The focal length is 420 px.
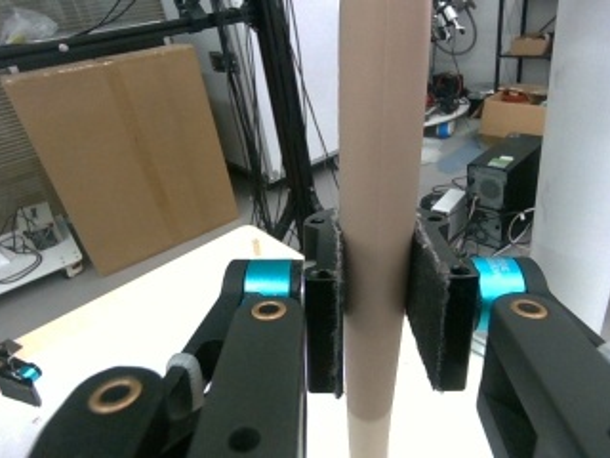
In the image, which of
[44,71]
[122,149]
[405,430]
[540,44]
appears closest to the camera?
[405,430]

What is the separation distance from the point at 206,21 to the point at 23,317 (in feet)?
4.77

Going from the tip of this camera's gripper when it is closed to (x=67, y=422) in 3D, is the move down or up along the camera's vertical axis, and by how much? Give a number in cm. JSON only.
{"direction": "down", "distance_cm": 1.7}

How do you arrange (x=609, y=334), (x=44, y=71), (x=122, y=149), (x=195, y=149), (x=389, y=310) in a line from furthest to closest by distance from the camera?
(x=195, y=149)
(x=122, y=149)
(x=44, y=71)
(x=609, y=334)
(x=389, y=310)

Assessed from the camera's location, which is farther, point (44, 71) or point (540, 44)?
point (540, 44)

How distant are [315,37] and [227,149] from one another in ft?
2.75

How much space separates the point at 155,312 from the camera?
660 millimetres

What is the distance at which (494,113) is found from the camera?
2371mm

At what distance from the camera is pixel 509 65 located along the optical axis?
9.454ft

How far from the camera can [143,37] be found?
3.780ft

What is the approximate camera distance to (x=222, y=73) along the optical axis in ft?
7.37

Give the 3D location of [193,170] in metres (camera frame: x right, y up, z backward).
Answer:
(-0.544, 0.286, -2.070)

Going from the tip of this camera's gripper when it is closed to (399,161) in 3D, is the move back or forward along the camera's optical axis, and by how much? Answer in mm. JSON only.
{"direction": "back", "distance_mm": 29}

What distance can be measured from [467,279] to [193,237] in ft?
7.24

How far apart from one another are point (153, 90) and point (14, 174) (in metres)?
0.96

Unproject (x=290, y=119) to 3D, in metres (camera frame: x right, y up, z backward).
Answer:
(-0.048, 0.389, -1.475)

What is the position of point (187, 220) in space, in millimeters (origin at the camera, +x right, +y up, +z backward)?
(-592, 44, -2146)

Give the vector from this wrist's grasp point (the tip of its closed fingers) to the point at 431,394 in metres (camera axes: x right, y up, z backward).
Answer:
(0.124, -0.175, -0.335)

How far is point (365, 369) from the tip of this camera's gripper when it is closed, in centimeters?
3.5

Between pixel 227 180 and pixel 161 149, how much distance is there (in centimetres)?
37.9

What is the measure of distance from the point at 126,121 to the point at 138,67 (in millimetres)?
228

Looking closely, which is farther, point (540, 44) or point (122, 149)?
point (540, 44)

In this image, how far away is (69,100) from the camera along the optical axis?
66.20 inches

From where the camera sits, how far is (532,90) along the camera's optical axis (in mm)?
2456

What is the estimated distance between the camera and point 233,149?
252.9 cm

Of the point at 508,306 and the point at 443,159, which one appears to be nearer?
the point at 508,306

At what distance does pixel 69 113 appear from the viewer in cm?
169.7
